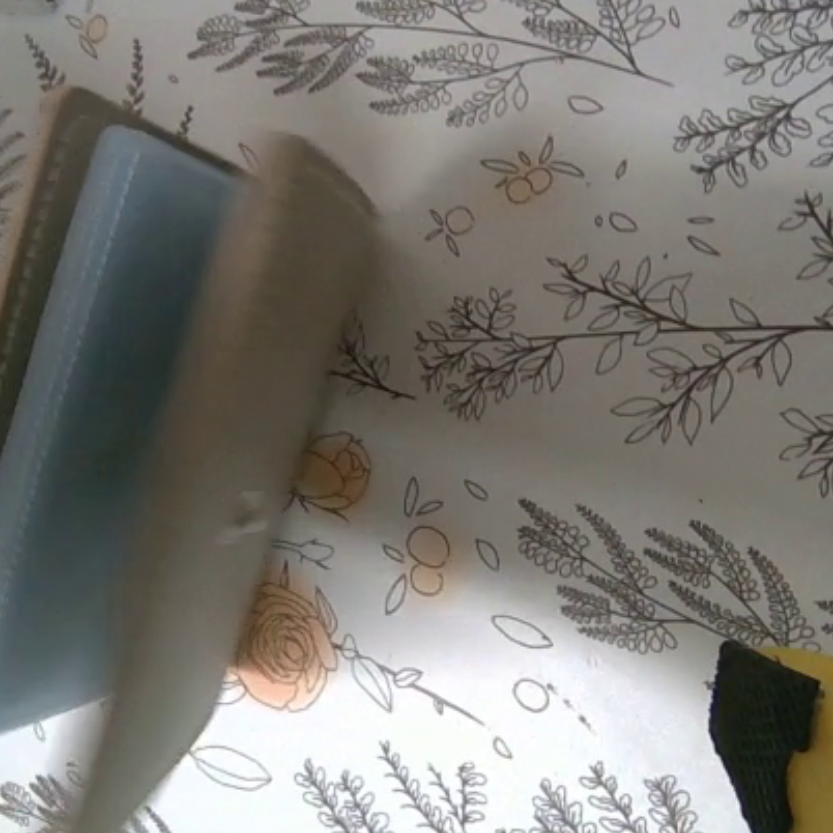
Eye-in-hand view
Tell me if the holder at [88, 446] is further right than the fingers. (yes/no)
No
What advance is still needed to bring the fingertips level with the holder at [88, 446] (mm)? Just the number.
40
